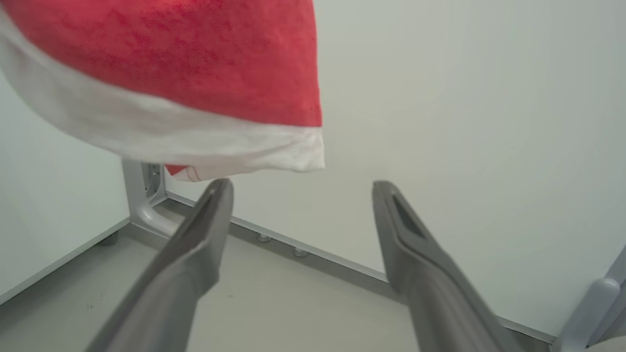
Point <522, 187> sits 55.6 cm from the camera.
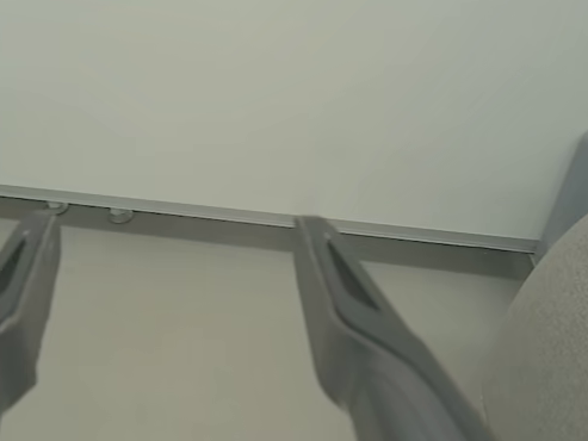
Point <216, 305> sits 68.2 cm from the camera.
